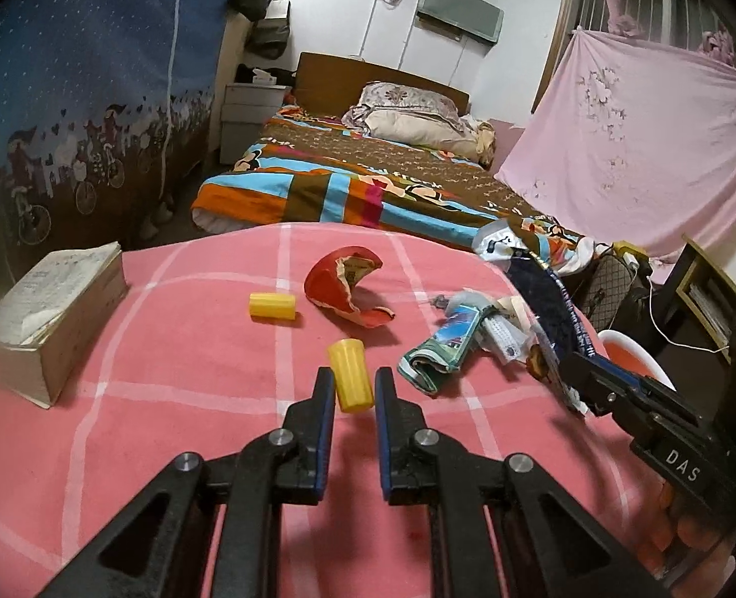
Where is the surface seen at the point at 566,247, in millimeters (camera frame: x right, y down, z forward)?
(614, -160, 802)

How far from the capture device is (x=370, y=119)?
1.74m

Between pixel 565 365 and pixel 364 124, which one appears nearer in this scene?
pixel 565 365

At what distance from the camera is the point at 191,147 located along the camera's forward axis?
117.8 cm

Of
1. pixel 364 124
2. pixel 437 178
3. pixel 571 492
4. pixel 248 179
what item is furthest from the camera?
pixel 364 124

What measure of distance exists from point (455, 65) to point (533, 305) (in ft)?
9.13

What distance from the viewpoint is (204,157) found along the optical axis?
1532 mm

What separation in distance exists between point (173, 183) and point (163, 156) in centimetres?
20.0

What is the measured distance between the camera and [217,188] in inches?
20.27

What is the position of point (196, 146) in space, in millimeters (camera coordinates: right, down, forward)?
(-863, -784, 1248)

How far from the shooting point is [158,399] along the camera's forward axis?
0.393ft

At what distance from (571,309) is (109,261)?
306 mm

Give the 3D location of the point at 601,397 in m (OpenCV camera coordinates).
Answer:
(0.119, 0.049, 0.117)

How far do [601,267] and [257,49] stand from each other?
2.56 metres

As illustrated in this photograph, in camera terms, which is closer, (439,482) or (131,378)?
(439,482)

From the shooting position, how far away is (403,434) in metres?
0.08

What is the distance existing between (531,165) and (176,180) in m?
1.88

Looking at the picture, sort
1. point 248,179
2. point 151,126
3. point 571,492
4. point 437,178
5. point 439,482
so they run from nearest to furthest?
1. point 439,482
2. point 571,492
3. point 248,179
4. point 151,126
5. point 437,178

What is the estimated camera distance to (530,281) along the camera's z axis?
0.17 metres

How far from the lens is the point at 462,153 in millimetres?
1910

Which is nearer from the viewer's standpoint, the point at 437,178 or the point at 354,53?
the point at 437,178

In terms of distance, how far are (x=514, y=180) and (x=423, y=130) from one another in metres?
0.67

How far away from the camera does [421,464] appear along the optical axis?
0.07 metres
